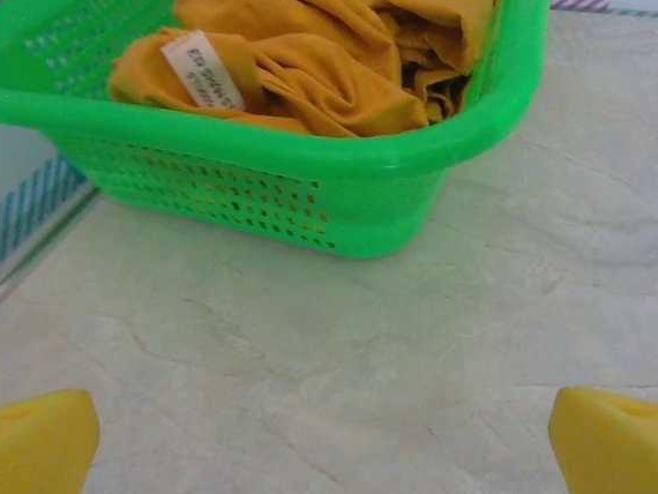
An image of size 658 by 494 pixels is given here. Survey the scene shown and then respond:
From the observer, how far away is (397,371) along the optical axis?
0.626 ft

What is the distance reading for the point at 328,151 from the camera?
135 mm

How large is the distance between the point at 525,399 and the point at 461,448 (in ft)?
0.11

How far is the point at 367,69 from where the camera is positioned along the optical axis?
0.714ft

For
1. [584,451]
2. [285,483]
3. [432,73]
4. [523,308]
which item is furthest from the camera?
[432,73]

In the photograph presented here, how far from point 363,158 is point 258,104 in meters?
0.08

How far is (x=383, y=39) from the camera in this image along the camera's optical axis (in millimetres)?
230

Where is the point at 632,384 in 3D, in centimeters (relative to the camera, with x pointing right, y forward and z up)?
(12.0, 18.2, -5.5)

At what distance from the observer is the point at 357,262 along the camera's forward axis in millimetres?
228

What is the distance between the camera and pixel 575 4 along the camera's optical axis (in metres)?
0.39

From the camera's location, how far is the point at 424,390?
184 mm

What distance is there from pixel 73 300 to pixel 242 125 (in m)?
0.15

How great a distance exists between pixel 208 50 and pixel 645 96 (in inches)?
11.05

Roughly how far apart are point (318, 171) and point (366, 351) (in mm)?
93

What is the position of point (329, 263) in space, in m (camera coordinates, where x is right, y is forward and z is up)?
(0.000, 0.229, -0.008)

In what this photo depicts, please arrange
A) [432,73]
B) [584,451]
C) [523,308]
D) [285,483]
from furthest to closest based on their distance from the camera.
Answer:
[432,73]
[523,308]
[285,483]
[584,451]

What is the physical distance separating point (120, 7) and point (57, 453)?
0.27 meters

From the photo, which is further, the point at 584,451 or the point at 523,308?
the point at 523,308

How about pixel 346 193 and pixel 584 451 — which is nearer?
pixel 584 451

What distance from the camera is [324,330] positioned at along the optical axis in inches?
8.10

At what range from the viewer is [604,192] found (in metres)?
0.24

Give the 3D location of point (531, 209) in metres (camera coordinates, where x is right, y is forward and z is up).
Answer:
(0.107, 0.240, 0.020)

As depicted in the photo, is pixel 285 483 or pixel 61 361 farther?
pixel 61 361
